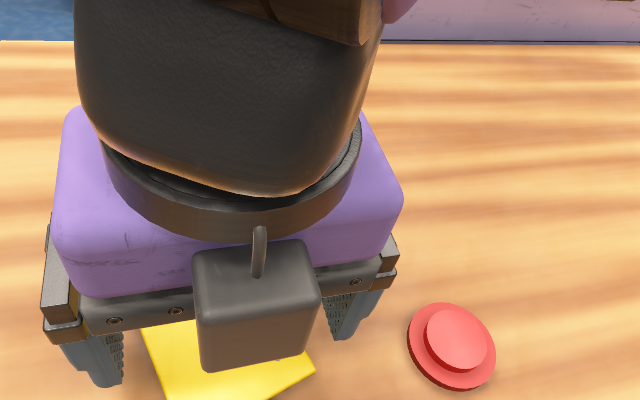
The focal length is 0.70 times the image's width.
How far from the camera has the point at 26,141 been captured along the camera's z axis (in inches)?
11.95

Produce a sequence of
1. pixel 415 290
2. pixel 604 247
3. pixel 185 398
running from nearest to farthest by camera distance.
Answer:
pixel 185 398
pixel 415 290
pixel 604 247

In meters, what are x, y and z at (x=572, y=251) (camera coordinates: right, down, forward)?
(0.179, 0.037, 0.320)

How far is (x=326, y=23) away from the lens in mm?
67

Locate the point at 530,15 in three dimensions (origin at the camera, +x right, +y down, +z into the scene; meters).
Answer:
(0.251, -0.220, 0.535)

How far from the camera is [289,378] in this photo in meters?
0.225

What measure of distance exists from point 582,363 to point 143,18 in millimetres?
287

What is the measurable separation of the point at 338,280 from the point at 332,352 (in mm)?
102

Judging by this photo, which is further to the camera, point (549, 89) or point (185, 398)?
point (549, 89)

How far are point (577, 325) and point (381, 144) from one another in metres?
0.185

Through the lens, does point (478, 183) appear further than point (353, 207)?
Yes

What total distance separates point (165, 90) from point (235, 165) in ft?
0.067

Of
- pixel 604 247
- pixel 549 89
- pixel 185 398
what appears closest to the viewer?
pixel 185 398

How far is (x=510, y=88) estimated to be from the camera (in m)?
0.454

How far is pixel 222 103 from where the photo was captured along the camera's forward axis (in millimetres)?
89

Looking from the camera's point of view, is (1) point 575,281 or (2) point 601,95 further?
(2) point 601,95

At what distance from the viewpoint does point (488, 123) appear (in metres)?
0.407

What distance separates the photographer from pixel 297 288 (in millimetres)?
116

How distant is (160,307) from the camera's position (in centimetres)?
13.7

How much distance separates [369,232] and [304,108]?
0.058 meters

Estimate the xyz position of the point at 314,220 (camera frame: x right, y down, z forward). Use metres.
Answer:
(-0.001, 0.005, 0.115)

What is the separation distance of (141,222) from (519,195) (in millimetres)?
312

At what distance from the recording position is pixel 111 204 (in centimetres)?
11.0
